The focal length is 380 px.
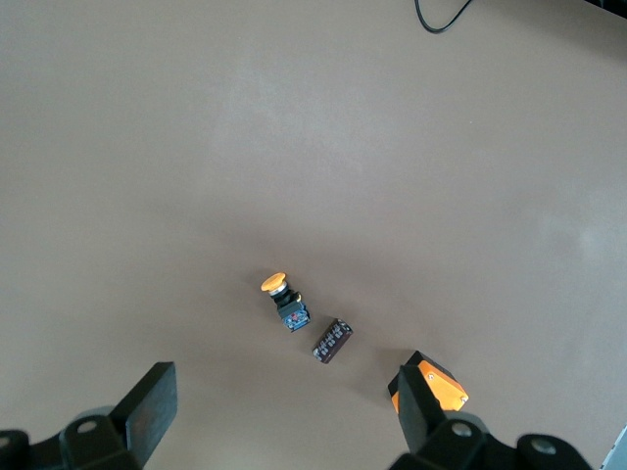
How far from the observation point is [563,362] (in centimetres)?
58.1

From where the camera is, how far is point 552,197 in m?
0.536

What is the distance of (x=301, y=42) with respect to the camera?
495 millimetres

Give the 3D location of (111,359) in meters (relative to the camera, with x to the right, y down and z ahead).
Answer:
(-0.309, 0.186, 0.567)

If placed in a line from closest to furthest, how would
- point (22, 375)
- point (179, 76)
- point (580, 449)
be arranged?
point (179, 76), point (22, 375), point (580, 449)

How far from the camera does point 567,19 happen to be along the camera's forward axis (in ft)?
1.629

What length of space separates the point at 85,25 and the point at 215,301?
0.403 metres

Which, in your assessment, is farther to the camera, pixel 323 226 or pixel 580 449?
pixel 580 449

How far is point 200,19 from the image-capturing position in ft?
1.600

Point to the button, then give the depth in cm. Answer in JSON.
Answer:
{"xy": [284, 299], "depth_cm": 52.6}

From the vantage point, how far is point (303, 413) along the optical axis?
58.9 centimetres

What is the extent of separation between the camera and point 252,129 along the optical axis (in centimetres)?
51.3

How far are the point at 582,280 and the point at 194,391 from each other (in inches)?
23.93

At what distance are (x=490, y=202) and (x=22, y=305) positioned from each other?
69.4 centimetres

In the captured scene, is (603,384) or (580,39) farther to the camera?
(603,384)

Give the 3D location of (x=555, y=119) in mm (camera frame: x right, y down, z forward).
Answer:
(331, -161, 518)

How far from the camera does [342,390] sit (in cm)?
58.3

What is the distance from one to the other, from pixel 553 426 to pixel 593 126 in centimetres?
46.3
